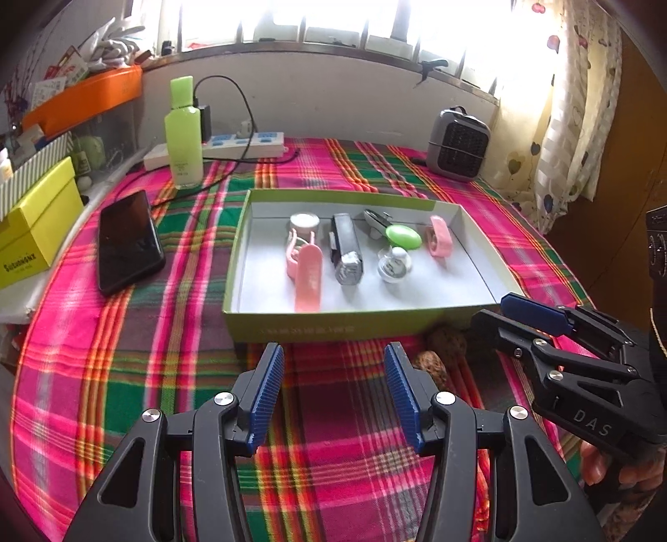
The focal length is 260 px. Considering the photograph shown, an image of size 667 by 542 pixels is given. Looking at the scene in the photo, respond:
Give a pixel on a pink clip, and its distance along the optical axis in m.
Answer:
[307, 271], 0.171 m

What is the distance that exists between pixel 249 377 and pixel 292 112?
587 millimetres

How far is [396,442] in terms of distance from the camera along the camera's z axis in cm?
13.2

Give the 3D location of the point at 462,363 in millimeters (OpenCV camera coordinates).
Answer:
(99, 62, 173)

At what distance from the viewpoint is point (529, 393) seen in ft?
0.516

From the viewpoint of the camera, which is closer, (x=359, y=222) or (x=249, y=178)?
(x=359, y=222)

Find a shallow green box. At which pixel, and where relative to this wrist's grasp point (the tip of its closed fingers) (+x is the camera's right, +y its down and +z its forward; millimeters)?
(317, 327), offset (-10, -7, 26)

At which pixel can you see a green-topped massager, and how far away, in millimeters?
[402, 236], 213 millimeters

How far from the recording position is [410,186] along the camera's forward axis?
36.1 centimetres

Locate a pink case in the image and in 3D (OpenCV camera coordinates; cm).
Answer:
[440,236], at (10.8, -4.8, 24.1)

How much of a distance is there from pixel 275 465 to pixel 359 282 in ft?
0.488

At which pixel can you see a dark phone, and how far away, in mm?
(127, 242), 196 mm

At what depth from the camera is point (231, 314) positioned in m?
0.136

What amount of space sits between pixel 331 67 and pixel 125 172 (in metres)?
0.483

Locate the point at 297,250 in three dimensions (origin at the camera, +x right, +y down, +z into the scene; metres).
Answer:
(-0.029, -0.027, 0.206)

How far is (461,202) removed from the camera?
14.38 inches

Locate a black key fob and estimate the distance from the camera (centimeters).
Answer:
(375, 221), 23.8 centimeters

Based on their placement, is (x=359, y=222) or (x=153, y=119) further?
(x=153, y=119)

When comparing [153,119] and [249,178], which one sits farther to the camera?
[153,119]

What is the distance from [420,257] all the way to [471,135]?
31.3 cm

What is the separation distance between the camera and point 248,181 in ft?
1.002

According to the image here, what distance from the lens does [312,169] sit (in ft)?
1.160

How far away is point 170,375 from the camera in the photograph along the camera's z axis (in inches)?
5.43
